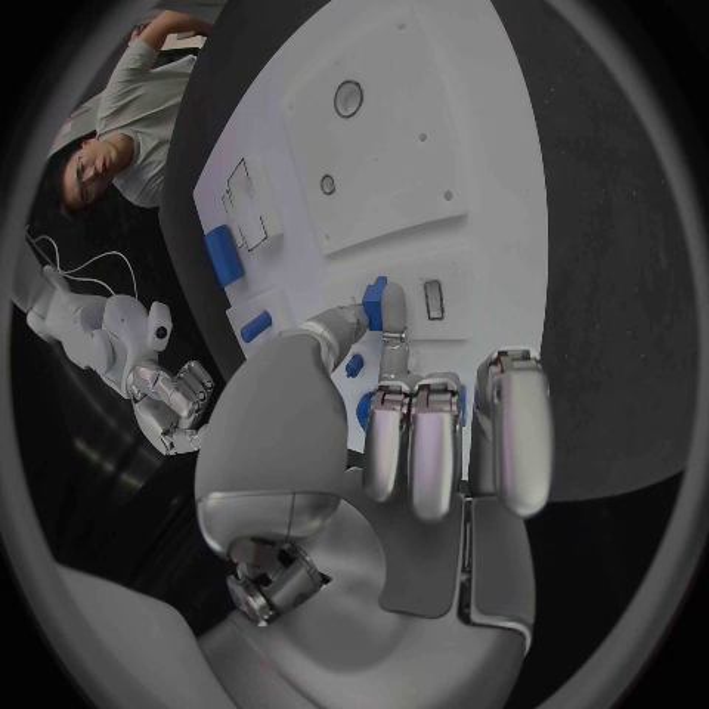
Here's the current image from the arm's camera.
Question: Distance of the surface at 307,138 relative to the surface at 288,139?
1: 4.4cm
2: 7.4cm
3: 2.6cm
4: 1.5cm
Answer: 3: 2.6cm

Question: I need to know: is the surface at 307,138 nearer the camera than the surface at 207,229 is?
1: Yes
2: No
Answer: 1: Yes

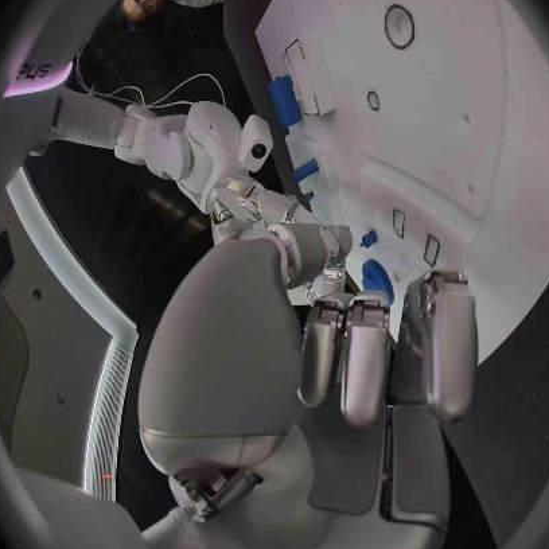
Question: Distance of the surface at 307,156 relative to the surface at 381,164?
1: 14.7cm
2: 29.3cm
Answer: 1: 14.7cm

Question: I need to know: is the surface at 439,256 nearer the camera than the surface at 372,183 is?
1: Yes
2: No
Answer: 1: Yes

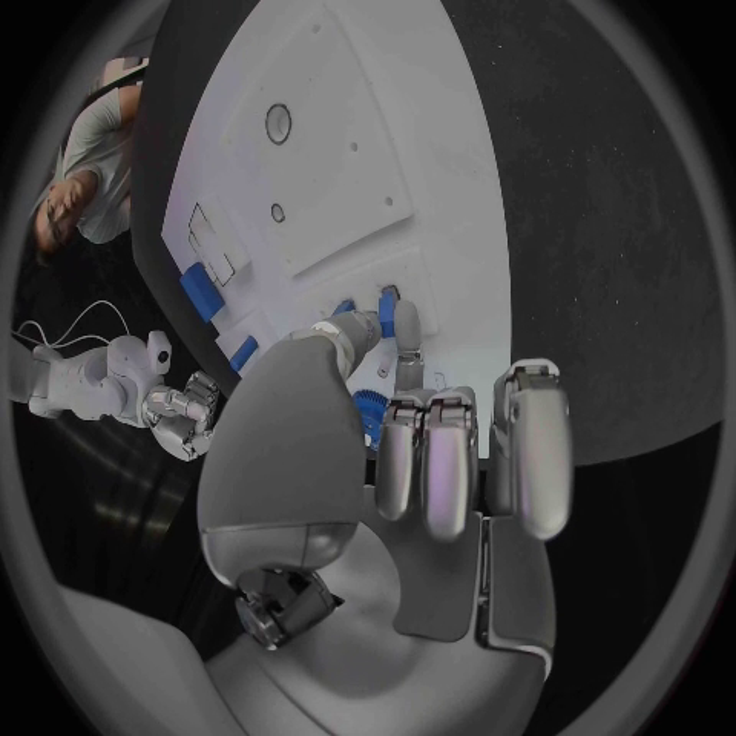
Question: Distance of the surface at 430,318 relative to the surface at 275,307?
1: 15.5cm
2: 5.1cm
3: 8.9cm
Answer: 1: 15.5cm

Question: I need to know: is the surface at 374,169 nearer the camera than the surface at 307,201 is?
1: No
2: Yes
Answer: 2: Yes

